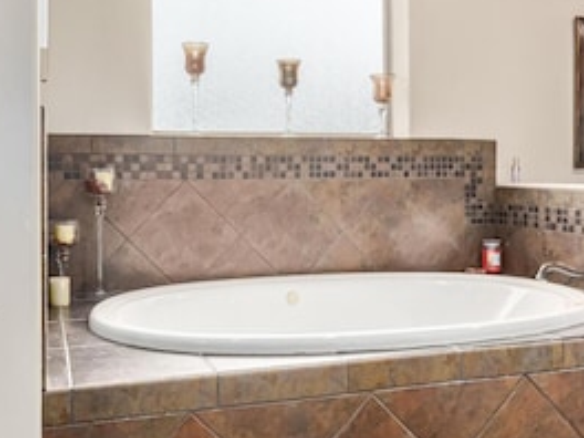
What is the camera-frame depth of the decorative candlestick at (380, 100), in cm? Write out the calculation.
Edge pixels: (381, 72), (381, 136)
True size across the view ≈ 29.9 cm
Apparent size = 136 - 72 = 64 px
Focal length ≈ 690 px
Depth = focal length × true size / apparent size = 690 × 29.9 / 64 = 322.4 cm
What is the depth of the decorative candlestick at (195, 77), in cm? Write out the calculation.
Edge pixels: (195, 41), (195, 131)
True size across the view ≈ 37.2 cm
Apparent size = 131 - 41 = 90 px
Depth = focal length × true size / apparent size = 690 × 37.2 / 90 = 285.2 cm
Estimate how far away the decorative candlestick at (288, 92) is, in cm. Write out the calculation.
Edge pixels: (288, 57), (288, 133)
True size across the view ≈ 33.3 cm
Apparent size = 133 - 57 = 76 px
Depth = focal length × true size / apparent size = 690 × 33.3 / 76 = 302.3 cm
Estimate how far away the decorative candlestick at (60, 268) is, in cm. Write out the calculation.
Edge pixels: (64, 219), (61, 310)
True size across the view ≈ 32.7 cm
Apparent size = √((64 - 61)² + (310 - 219)²) = 91 px
Depth = focal length × true size / apparent size = 690 × 32.7 / 91 = 247.9 cm
